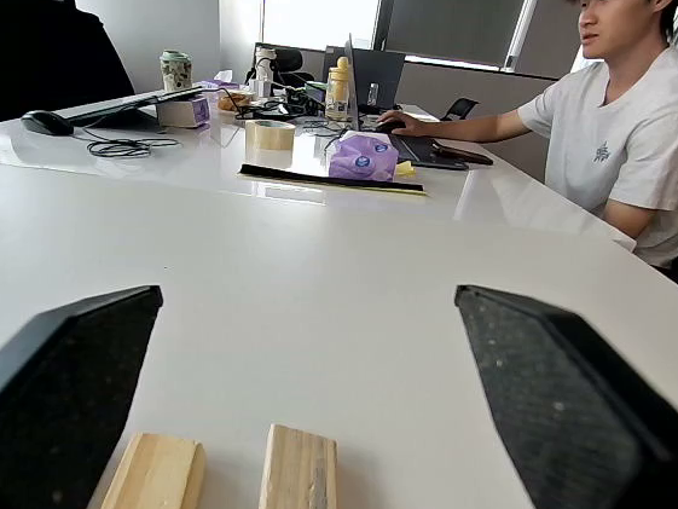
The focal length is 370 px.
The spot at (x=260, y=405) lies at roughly 217 millimeters from the camera.
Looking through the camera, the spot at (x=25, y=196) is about 434 millimeters away.
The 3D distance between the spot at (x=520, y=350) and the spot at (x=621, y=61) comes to 988 millimeters.
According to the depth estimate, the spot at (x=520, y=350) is 73 millimeters from the camera.
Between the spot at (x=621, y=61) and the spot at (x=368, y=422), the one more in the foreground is the spot at (x=368, y=422).
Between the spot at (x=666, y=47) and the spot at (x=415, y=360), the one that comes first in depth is the spot at (x=415, y=360).
